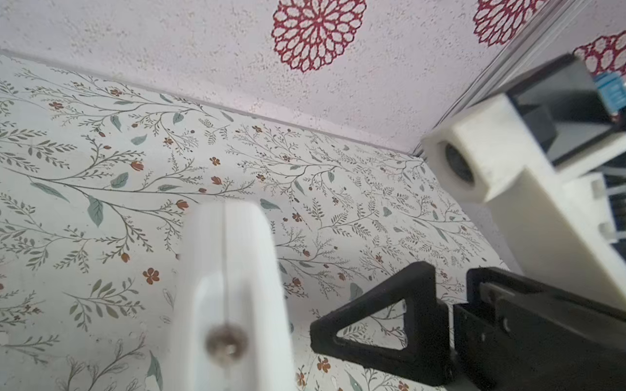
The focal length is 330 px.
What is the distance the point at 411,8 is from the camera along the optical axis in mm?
681

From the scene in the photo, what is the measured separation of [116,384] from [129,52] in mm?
469

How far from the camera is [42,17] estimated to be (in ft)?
1.365

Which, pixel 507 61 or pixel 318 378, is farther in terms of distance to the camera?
pixel 507 61

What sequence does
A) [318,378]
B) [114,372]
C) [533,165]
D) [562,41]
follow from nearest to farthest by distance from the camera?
[533,165] < [114,372] < [318,378] < [562,41]

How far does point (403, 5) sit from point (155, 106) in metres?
0.476

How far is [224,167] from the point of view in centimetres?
47.0

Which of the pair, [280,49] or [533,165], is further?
[280,49]

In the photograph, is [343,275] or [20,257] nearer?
[20,257]

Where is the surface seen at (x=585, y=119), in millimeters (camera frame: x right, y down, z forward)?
(89, -22, 136)

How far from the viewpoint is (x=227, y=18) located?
21.28 inches

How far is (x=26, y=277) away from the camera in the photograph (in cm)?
22.9

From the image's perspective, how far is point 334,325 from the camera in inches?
7.54

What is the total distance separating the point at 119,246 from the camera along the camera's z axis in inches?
11.64

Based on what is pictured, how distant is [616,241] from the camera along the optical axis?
15.1 cm

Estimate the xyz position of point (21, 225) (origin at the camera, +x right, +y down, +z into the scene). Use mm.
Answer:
(-266, 24, 253)

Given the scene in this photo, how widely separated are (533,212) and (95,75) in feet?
1.843

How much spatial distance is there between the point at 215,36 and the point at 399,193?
0.445m

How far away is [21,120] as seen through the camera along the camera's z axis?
1.079ft

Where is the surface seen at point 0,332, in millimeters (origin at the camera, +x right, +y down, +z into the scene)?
(-231, 95, 195)

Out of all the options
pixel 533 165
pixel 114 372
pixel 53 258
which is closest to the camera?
pixel 533 165

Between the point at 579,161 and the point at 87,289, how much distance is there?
1.052 ft

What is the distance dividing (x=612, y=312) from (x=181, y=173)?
15.73 inches
